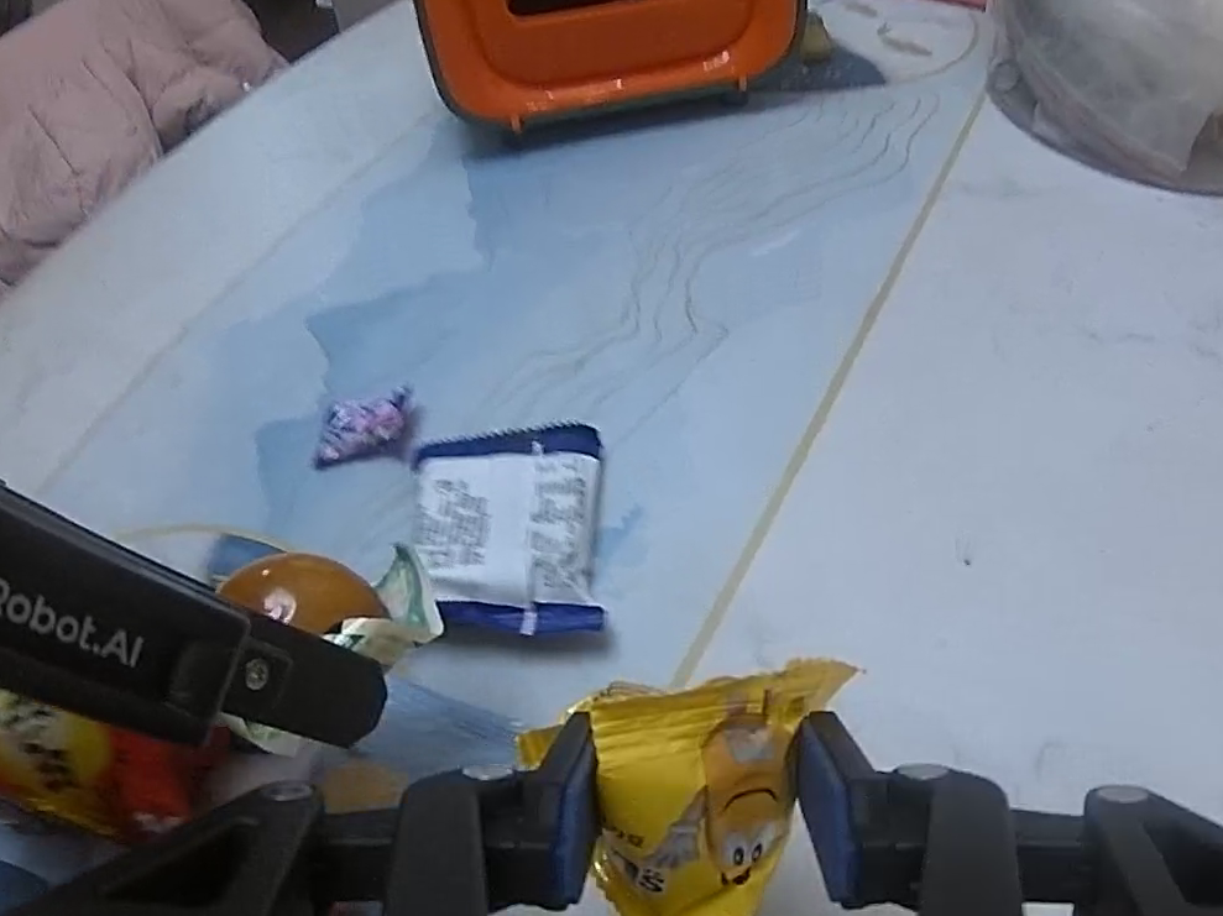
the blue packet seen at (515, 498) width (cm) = 5.6
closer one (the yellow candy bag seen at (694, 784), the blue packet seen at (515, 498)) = yellow candy bag
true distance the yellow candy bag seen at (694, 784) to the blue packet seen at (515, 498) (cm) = 17.3
